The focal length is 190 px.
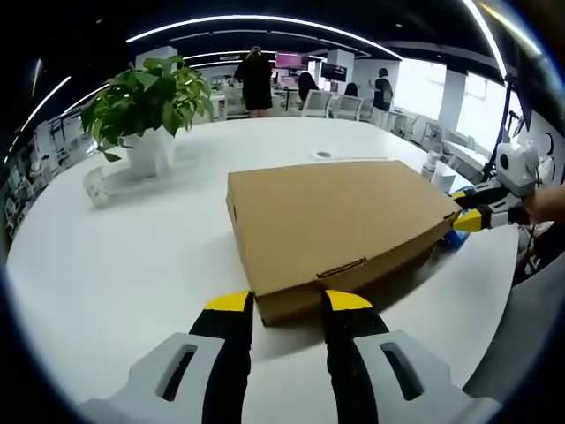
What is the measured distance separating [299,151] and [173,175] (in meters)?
0.357

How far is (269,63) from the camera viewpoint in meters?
2.108

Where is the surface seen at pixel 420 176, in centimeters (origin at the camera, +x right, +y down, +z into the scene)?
(21.7, -5.7, 25.0)

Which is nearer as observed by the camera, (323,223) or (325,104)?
(323,223)

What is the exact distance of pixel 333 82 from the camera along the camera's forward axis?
317.5 cm

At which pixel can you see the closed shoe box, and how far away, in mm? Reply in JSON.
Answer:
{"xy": [340, 220], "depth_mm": 153}

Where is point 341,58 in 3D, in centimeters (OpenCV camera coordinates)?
(174.0, -510.4, 456.6)

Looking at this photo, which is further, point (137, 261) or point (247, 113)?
point (247, 113)

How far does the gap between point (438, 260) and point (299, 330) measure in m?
0.251

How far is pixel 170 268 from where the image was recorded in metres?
0.199

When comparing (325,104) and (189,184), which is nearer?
(189,184)

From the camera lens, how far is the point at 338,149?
57.8 cm

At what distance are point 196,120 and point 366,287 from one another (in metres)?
3.089

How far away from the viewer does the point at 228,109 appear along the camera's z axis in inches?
101.92

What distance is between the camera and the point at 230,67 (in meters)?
4.796

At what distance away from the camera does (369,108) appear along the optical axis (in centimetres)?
342.8

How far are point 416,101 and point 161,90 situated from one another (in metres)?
5.890

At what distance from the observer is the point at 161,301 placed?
16.2 cm
